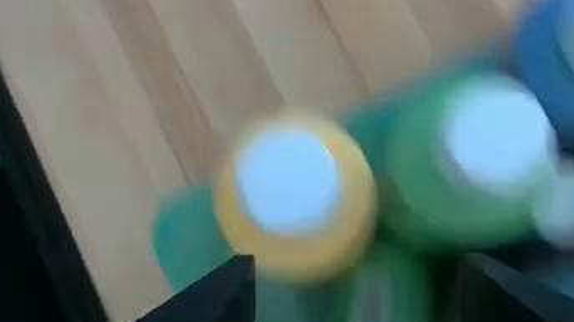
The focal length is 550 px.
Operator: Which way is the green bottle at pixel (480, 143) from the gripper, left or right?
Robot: right
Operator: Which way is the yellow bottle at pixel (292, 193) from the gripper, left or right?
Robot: left
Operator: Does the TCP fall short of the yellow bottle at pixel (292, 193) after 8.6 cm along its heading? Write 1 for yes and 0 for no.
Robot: 0
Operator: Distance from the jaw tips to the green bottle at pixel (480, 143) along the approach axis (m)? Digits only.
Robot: 0.04
